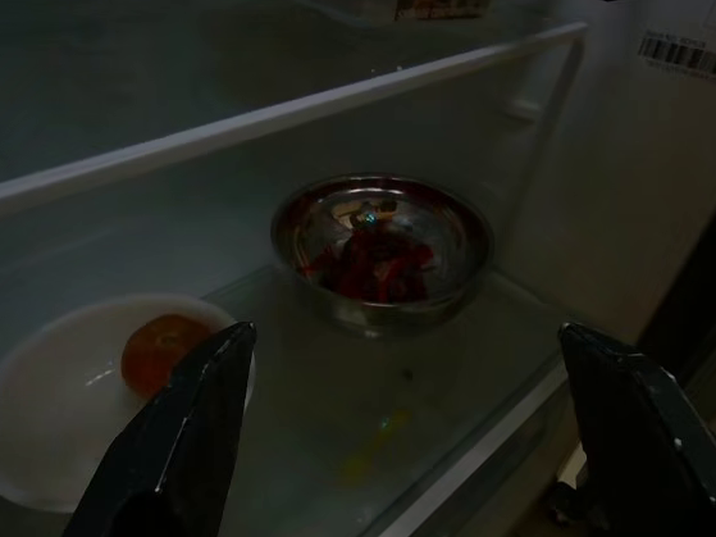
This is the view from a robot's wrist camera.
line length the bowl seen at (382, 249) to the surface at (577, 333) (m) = 0.364
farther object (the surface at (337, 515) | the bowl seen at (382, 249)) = bowl seen at (382, 249)
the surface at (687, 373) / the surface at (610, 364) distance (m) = 0.425
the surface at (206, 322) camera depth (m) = 0.376
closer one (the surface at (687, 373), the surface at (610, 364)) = surface at (610, 364)
